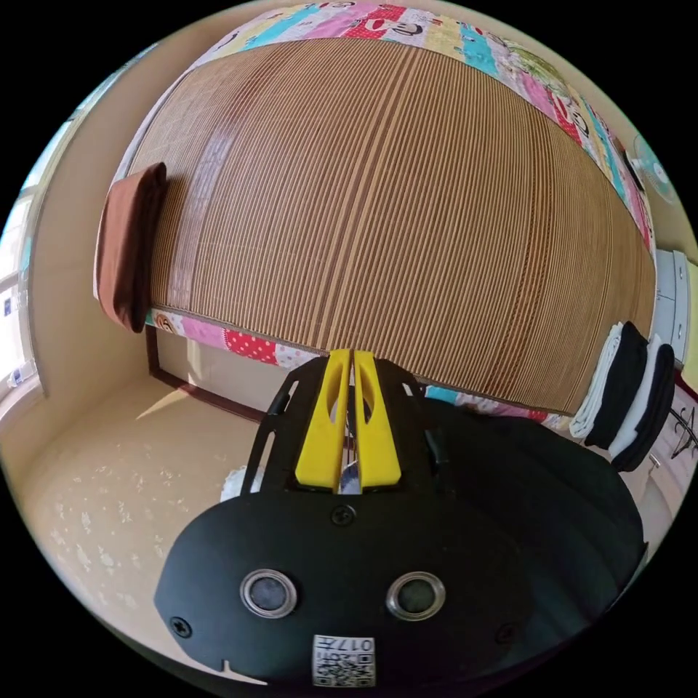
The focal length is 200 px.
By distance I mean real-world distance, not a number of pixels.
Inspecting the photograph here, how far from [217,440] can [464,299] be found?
117.1 centimetres

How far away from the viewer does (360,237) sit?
0.254m

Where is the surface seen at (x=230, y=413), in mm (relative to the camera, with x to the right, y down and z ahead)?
(-744, 348, 1096)

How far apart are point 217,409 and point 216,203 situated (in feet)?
3.830

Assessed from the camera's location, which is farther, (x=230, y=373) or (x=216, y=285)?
(x=230, y=373)

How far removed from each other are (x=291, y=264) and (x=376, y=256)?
0.399ft

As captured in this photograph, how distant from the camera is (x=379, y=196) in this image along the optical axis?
9.22 inches

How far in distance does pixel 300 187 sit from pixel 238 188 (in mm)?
111

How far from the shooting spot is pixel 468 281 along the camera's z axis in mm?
261

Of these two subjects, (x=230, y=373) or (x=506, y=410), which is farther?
(x=230, y=373)

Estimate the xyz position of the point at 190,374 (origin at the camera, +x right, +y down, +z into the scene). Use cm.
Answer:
(-105.6, 11.5, 108.1)

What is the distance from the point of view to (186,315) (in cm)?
30.8

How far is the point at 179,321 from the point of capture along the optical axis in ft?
1.034

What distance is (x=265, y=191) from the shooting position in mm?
236

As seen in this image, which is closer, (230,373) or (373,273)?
(373,273)

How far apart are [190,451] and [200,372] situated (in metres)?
0.530

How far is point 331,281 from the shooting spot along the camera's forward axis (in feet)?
0.907

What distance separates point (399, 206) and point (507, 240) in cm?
18.2

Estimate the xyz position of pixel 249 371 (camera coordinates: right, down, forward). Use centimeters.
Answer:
(-57.2, 8.2, 105.6)

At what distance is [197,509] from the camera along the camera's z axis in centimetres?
51.7

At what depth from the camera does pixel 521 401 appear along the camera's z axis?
30.3cm
